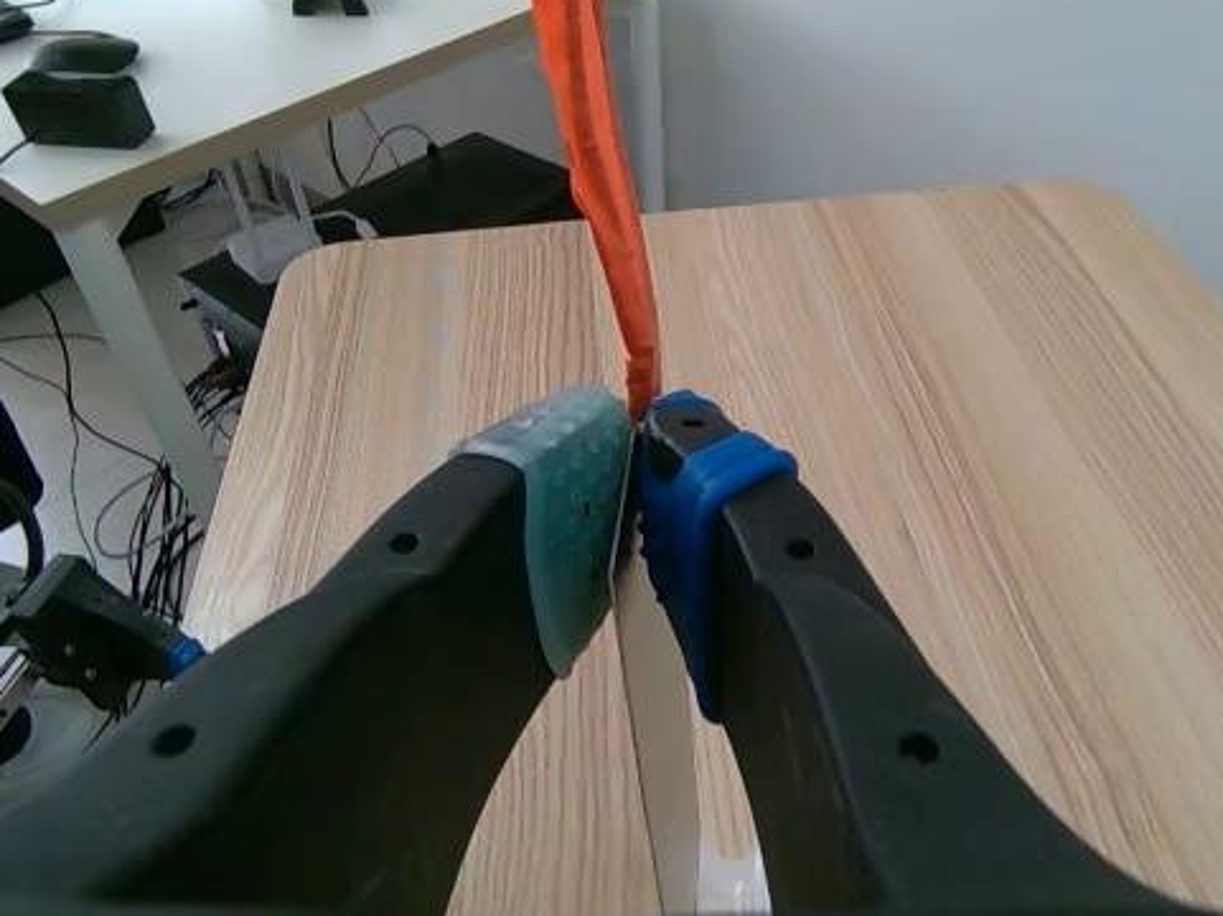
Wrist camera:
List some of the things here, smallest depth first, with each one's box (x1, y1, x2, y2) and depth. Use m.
1. black plastic part: [10, 555, 183, 712], 0.349 m
2. black plastic part: [3, 69, 155, 150], 0.773 m
3. black computer mouse: [28, 33, 140, 74], 0.864 m

